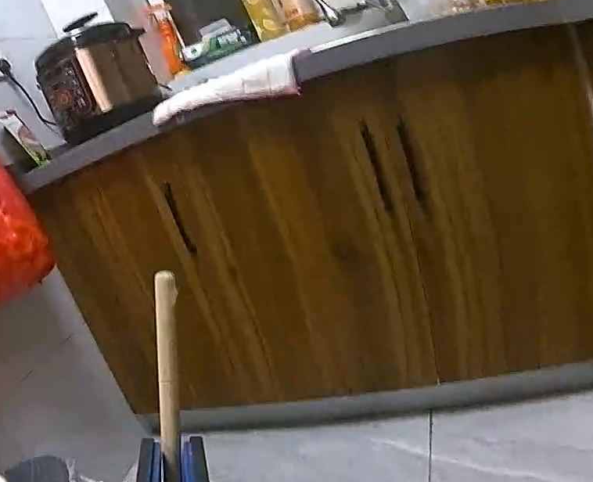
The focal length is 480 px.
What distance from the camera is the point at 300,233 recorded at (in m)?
0.922

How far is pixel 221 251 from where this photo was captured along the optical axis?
3.165 feet

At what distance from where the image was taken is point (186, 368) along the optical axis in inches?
43.16

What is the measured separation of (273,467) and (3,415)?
0.607 metres

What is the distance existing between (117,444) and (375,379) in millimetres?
677

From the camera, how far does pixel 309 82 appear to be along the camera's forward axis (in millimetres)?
816

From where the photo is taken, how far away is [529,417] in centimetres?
92.2

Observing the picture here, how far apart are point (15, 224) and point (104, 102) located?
376mm

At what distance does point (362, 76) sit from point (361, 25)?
0.443 m

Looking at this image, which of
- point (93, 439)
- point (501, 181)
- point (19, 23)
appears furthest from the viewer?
point (19, 23)

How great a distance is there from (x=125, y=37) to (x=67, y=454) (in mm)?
1002

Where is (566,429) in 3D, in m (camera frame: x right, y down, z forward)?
(0.599, 0.344, 0.850)

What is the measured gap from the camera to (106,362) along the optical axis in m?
1.139

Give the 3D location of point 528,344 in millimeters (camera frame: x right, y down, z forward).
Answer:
(493, 182, 906)

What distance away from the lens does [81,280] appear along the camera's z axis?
3.468ft

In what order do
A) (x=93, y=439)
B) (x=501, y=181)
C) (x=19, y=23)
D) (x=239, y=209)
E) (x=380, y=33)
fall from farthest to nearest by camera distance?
(x=19, y=23) → (x=93, y=439) → (x=239, y=209) → (x=501, y=181) → (x=380, y=33)

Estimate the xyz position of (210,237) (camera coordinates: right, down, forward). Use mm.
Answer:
(-172, -8, 959)

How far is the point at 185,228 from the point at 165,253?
7.7 cm

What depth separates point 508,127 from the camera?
775mm

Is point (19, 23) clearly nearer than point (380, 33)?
No

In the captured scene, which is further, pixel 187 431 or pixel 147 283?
pixel 187 431

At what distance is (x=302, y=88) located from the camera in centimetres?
82.3

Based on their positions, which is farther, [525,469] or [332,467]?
[332,467]
